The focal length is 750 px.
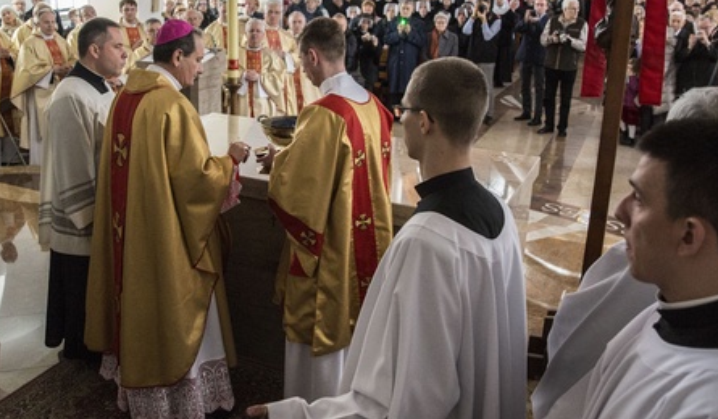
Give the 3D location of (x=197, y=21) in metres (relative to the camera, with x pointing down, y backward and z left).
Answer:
(-2.36, -9.13, 2.02)

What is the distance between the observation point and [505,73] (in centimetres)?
1369

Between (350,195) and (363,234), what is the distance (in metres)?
0.21

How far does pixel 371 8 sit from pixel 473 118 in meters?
10.2

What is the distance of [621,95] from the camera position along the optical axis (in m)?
3.39

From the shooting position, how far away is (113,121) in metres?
3.11

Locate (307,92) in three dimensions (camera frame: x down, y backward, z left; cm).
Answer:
(-126, -794, 56)

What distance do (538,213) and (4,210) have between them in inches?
182

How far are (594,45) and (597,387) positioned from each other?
271 cm

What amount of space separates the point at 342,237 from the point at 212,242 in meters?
0.58

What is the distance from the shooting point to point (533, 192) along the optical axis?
7423 millimetres

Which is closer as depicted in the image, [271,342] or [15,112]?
[271,342]

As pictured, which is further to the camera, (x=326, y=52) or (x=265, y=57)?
(x=265, y=57)

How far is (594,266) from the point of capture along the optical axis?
2.03 metres

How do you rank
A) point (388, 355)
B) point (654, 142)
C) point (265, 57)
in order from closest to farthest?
point (654, 142) < point (388, 355) < point (265, 57)

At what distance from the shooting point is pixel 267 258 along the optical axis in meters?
3.85

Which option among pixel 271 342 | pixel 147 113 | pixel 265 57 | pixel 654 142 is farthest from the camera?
pixel 265 57

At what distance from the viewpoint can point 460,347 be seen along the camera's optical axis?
5.78 ft

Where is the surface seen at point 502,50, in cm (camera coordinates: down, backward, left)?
(-280, -1330, -251)

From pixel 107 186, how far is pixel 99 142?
435 mm

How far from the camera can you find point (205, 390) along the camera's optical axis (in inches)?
134

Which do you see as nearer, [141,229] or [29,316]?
[141,229]

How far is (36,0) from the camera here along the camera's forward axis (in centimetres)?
1136
